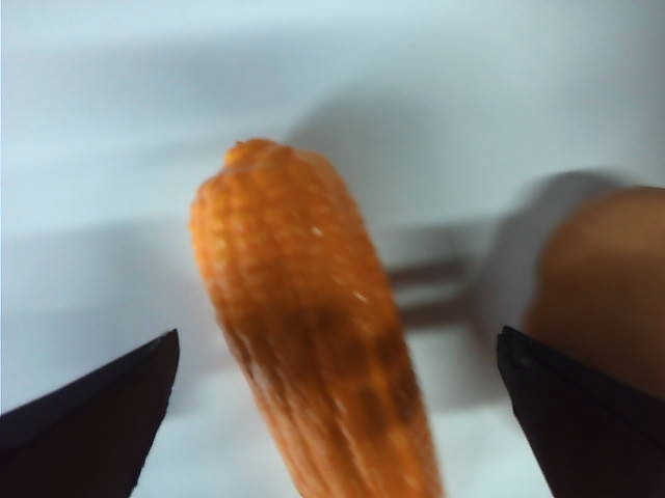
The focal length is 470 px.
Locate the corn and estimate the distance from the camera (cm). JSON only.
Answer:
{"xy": [313, 332], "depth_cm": 11.0}

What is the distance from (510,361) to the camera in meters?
0.124

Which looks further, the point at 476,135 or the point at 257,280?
the point at 476,135

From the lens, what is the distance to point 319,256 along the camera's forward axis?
11.2cm

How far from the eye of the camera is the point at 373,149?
0.567 feet

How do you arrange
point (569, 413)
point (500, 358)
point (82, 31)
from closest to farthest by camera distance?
point (569, 413) → point (500, 358) → point (82, 31)

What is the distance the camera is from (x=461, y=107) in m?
0.175

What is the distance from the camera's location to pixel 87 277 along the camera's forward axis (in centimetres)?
16.5

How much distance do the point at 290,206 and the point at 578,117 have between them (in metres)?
0.125

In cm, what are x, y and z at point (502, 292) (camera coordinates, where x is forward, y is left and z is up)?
(17.5, -6.0, -1.6)

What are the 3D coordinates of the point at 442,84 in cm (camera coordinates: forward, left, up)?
(17.5, -3.8, 6.1)

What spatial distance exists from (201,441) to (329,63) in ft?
0.471

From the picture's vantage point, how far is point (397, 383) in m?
0.116

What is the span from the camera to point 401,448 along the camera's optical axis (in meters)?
0.114

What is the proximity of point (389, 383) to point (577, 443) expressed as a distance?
41 mm

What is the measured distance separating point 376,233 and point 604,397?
0.096m

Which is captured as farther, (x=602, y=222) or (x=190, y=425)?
(x=190, y=425)

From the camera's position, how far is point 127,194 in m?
0.166
